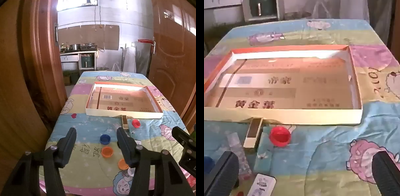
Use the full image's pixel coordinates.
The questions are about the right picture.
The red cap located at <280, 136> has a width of 3.2 centimetres.
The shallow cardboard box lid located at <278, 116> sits 31.4 centimetres from the camera.
